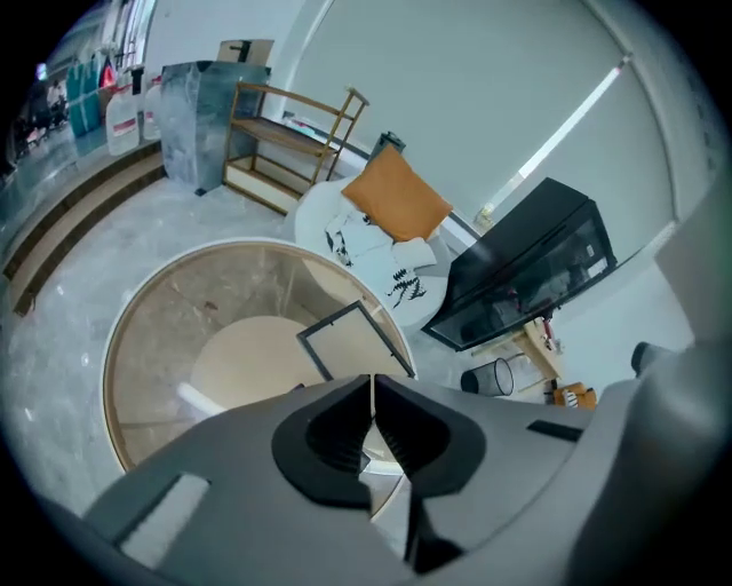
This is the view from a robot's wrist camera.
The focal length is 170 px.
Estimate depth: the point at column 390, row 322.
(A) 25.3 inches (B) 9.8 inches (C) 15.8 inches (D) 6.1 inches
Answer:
(C)
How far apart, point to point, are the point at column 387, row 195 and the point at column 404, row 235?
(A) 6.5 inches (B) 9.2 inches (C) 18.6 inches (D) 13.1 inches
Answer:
(B)
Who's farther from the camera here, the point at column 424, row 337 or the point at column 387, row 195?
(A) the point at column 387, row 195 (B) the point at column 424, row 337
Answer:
(B)
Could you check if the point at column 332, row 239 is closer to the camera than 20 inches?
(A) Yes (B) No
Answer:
(B)
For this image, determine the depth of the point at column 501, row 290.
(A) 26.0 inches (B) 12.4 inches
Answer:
(A)
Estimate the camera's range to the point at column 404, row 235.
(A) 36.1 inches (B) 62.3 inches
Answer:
(A)
